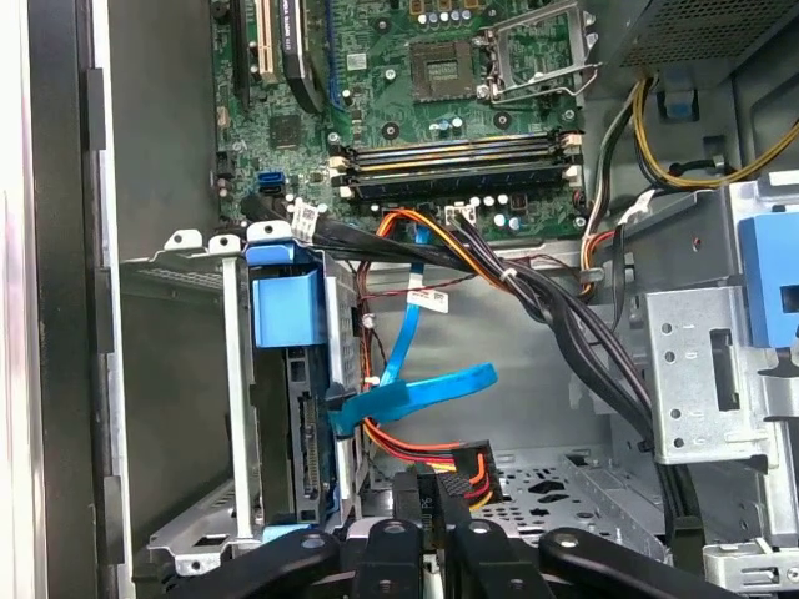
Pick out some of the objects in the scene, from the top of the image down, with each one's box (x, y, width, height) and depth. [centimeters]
green motherboard: [212, 0, 372, 243]; 33.2 cm
metal cpu socket bracket: [476, 0, 124, 105]; 32.5 cm
yellow cable: [633, 82, 166, 106]; 26.3 cm
black cable bundle: [587, 104, 46, 131]; 32.0 cm
blue plastic latch: [739, 212, 60, 136]; 16.5 cm
black cable bundle: [313, 217, 156, 55]; 26.2 cm
black cable bundle: [458, 218, 244, 322]; 26.0 cm
blue plastic latch: [245, 243, 51, 24]; 18.4 cm
blue plastic latch: [252, 271, 75, 77]; 18.7 cm
blue plastic latch: [261, 524, 50, 19]; 17.8 cm

